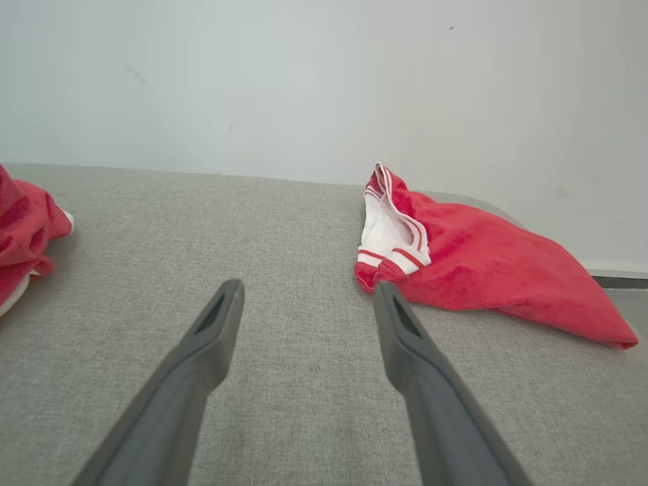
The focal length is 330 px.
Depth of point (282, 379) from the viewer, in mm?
184
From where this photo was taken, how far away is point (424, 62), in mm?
589
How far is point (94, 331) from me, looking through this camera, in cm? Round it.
19
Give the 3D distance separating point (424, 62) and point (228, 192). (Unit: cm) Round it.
45
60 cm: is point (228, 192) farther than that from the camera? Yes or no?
no
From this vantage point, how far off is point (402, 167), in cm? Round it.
69
